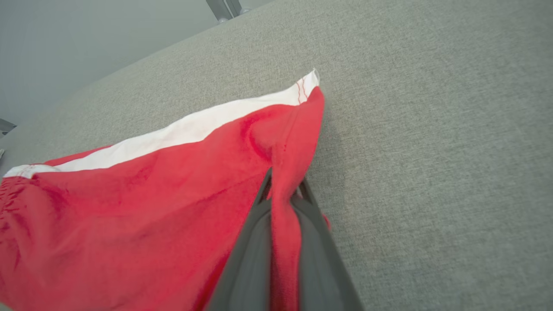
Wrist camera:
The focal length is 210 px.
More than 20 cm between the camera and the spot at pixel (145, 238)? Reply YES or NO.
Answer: NO.
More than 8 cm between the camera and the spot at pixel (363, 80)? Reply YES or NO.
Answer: YES.
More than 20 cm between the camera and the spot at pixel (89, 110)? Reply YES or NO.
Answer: YES.
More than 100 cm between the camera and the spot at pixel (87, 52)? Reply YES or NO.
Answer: NO.
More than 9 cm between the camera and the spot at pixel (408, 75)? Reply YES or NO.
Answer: YES.
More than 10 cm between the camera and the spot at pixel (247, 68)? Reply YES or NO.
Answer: YES.
